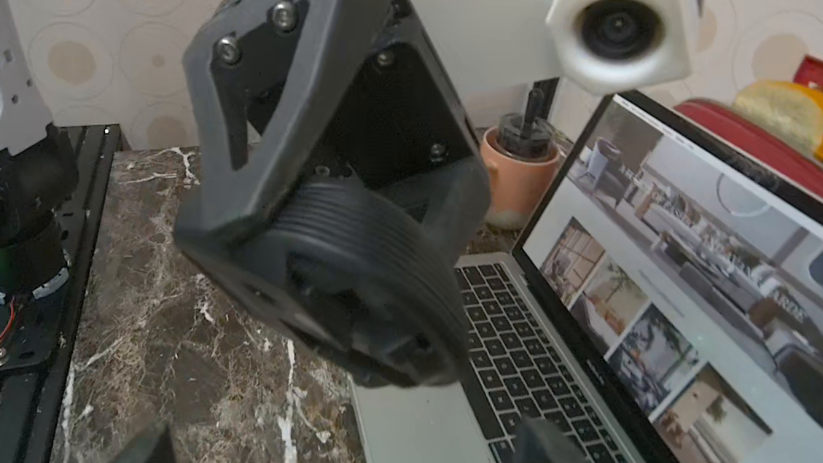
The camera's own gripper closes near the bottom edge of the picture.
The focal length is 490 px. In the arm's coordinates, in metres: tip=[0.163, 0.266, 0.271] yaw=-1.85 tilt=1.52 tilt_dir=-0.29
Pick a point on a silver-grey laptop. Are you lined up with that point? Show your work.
Silver-grey laptop: at (757, 364)
Spot straight below the gripper: below the image
Error right in the image ≈ 0.282 m
Error up in the image ≈ 0.161 m
Image right, in the arm's axes = (cos(yaw), sin(yaw)) = (cos(-1.85), sin(-1.85)) = (-0.276, -0.961)
Image up, in the arm's axes = (-sin(yaw), cos(yaw)) = (0.961, -0.276)
Move = error right × image right + error up × image up = 0.282 × (-0.276, -0.961) + 0.161 × (0.961, -0.276) = (0.077, -0.315) m
New position = tip + move = (0.163, 0.266) + (0.077, -0.315) = (0.240, -0.049) m
Length of the move = √(0.077² + (-0.315)²) = 0.324 m
Lined up (within 0.02 m)? 0.324 ≥ 0.02, so no
